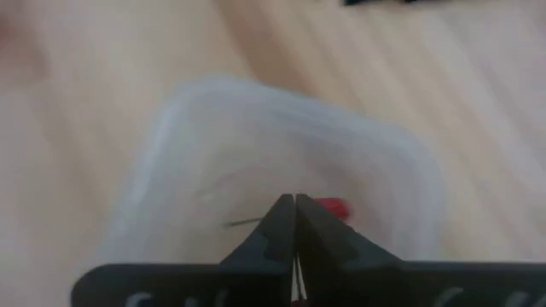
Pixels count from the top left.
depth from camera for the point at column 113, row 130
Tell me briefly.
Close to 16.3 centimetres.

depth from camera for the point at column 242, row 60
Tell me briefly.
Close to 17.8 centimetres.

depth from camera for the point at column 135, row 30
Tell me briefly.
Close to 17.9 centimetres.

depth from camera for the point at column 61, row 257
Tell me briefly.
Close to 14.7 centimetres.

